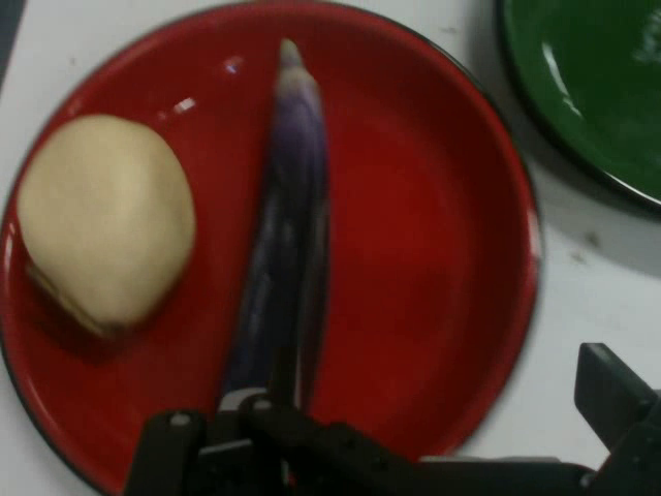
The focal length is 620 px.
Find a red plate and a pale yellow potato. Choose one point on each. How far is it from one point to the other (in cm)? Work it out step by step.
Red plate: pixel (423, 207), depth ≈ 30.1 cm
Pale yellow potato: pixel (104, 217), depth ≈ 26.6 cm
Difference in the image plane ≈ 14.1 cm
Depth difference = 30.1 − 26.6 = 3.5 cm
Distance = √(difference in the image plane² + depth difference²) = √(14.1² + 3.5²) = 14.5 cm
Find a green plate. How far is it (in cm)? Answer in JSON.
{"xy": [589, 93], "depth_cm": 30.4}
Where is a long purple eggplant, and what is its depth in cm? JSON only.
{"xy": [290, 238], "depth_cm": 27.8}
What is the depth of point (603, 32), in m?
0.313
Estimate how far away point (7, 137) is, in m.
0.348
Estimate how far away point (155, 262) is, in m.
0.275
